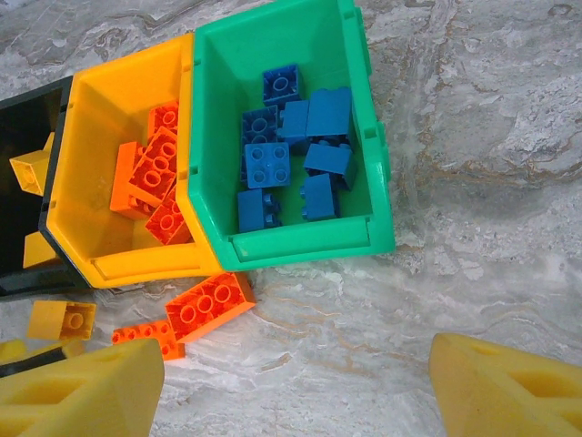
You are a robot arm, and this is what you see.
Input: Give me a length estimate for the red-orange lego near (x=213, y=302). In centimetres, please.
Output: 6.7cm
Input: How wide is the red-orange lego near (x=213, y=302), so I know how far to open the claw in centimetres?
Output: 3.5cm
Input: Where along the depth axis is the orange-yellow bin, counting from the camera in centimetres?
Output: 30.1cm
